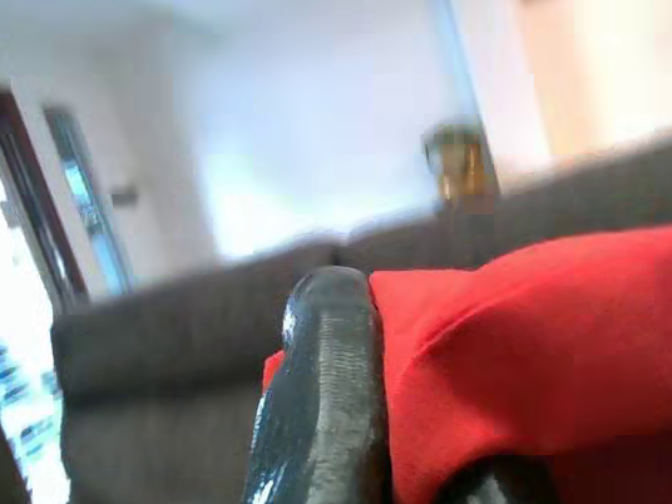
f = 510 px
- shallower of point (494, 210) and point (122, 453): Point (494, 210)
- which nearer point (221, 307) or point (558, 184): Point (558, 184)
- extra camera distance point (60, 349) compared to point (356, 403): 38.0 in
- point (290, 359) distance from lens: 2.5 in
